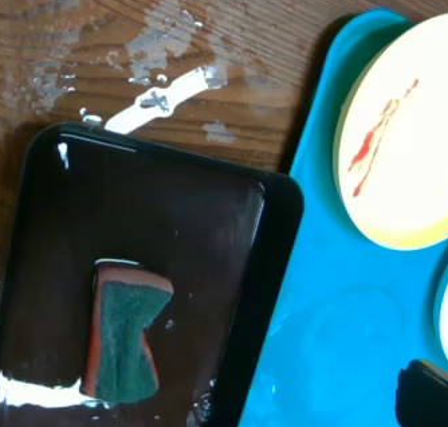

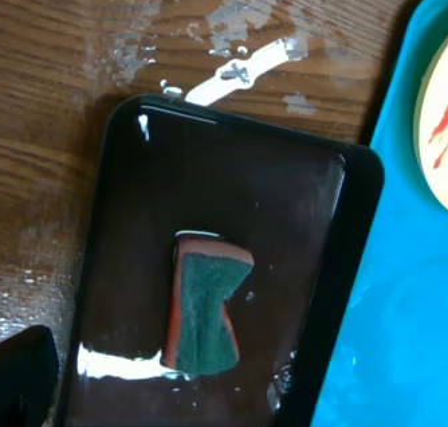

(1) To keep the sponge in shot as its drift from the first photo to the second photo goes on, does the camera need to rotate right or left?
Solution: Right
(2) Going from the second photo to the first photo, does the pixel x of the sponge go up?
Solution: No
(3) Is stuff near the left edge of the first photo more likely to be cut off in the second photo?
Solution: No
